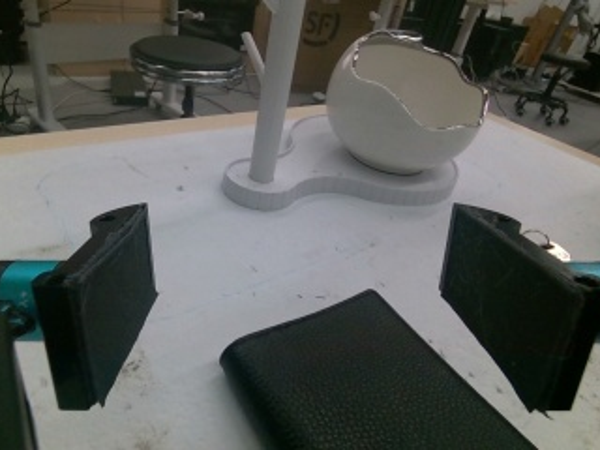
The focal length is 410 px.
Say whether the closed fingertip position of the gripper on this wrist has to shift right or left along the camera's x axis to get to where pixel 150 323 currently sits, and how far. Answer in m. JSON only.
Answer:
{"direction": "left", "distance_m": 0.076}

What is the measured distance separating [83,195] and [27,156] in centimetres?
7.6

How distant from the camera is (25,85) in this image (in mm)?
1798

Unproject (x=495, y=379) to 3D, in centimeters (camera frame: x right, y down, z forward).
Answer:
(10.2, 8.1, 22.3)

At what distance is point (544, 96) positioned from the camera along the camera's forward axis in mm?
3073

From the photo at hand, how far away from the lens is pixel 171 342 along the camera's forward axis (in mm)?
196

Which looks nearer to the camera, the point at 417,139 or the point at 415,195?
the point at 417,139

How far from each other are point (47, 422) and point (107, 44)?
1.981 m

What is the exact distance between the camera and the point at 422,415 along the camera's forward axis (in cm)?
17.1

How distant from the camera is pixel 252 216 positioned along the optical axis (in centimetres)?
30.1

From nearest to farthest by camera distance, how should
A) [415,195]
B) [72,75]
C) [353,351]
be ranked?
[353,351] < [415,195] < [72,75]

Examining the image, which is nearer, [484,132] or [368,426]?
[368,426]

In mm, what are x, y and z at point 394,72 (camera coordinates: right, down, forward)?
(86, -140, 382)

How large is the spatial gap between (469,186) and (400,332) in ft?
0.862

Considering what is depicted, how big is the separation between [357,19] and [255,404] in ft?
8.262

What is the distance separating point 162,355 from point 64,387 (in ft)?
0.411

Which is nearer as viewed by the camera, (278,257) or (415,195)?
(278,257)

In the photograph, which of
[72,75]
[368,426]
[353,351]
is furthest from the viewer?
[72,75]

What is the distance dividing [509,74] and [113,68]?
2.872m

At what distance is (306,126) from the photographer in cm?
43.6

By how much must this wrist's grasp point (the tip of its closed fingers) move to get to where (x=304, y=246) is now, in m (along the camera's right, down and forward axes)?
(0.004, 0.007, 0.170)

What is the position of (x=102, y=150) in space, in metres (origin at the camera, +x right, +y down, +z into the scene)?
(-0.170, -0.064, 0.336)

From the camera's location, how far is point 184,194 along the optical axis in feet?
1.004

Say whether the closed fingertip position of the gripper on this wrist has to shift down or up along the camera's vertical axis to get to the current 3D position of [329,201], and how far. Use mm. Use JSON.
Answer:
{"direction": "up", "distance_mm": 27}

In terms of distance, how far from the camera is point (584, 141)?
270.5 cm

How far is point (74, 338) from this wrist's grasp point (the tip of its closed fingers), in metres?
0.061

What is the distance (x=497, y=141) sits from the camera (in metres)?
0.558
